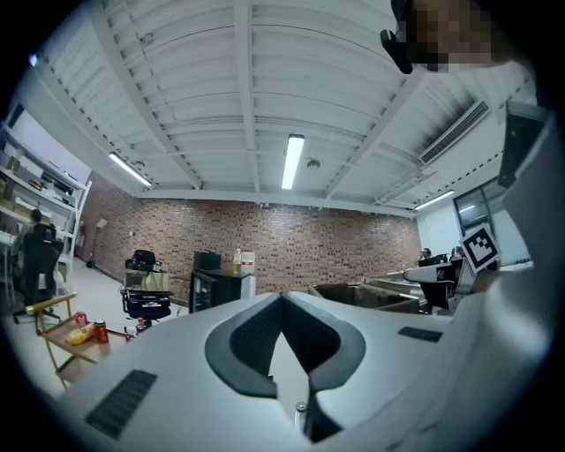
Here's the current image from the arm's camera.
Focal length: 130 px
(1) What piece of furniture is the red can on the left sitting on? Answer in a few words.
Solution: A small wooden cart
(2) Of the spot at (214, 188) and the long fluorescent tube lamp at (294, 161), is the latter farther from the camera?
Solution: no
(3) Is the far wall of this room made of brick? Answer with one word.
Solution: Yes
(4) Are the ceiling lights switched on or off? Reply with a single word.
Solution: On
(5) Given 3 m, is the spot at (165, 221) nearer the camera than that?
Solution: no
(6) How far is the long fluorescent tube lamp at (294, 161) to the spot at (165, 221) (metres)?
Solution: The distance from the long fluorescent tube lamp at (294, 161) to the spot at (165, 221) is 4.74 m.
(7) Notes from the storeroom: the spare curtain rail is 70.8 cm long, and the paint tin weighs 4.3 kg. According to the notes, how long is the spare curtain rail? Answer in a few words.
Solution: 70.8 cm
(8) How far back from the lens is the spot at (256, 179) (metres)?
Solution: The camera sees the spot at (256, 179) at a depth of 3.33 m.
